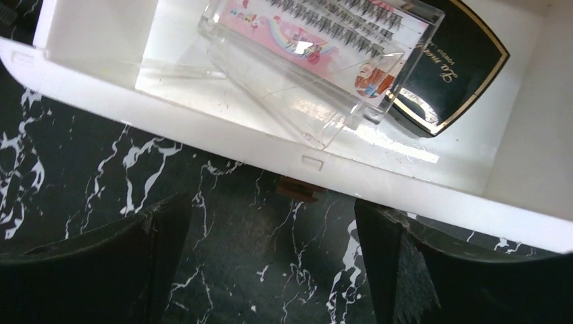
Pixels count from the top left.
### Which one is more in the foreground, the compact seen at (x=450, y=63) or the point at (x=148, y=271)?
The point at (x=148, y=271).

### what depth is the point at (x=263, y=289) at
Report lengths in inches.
Around 10.6 inches.

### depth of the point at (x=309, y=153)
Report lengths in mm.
Around 134 millimeters.

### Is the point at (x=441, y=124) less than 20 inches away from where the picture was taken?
Yes.

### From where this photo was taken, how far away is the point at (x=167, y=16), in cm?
Around 24.2 centimeters.

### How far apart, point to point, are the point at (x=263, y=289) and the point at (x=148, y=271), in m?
Around 0.187 meters.

